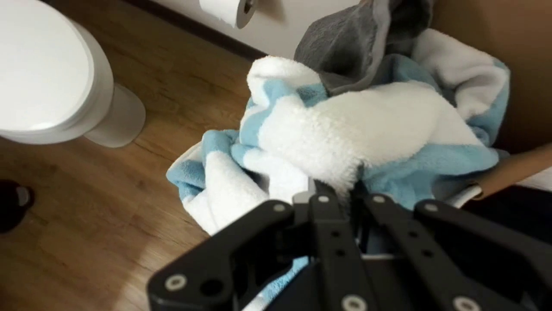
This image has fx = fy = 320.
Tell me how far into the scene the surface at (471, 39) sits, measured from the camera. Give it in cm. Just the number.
41.5
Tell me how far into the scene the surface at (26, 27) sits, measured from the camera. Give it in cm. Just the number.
81.1
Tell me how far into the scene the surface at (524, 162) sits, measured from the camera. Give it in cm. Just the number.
36.9
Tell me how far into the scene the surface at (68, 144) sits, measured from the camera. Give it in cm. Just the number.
123.1
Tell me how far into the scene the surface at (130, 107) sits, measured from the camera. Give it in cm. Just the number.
114.0
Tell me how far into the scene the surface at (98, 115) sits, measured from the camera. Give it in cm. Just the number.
85.3
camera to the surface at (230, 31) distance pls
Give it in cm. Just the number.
114.4
